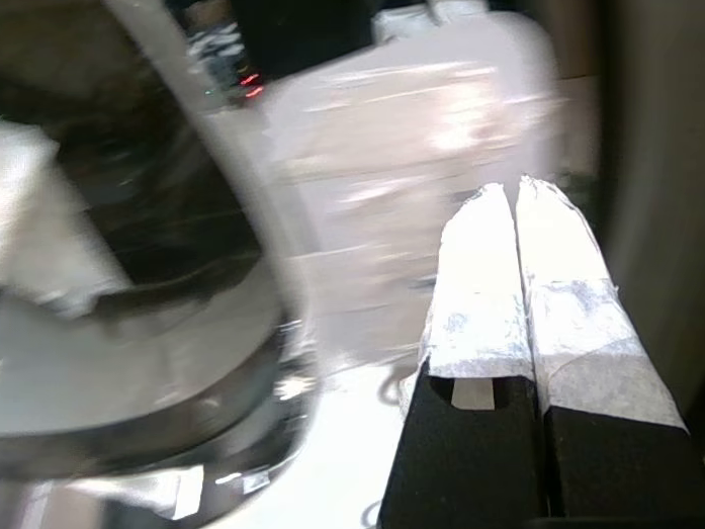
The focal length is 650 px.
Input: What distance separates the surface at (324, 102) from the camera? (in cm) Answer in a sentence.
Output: It's roughly 13.3 cm from the lens.
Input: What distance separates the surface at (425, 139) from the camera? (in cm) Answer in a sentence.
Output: It's roughly 13.6 cm from the lens.
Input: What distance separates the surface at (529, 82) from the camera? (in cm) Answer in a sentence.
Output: It's roughly 13.3 cm from the lens.
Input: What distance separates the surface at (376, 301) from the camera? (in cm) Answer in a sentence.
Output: It's roughly 16.6 cm from the lens.
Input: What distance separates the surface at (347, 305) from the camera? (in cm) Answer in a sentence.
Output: It's roughly 16.8 cm from the lens.
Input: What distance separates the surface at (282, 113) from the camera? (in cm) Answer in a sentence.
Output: It's roughly 13.5 cm from the lens.
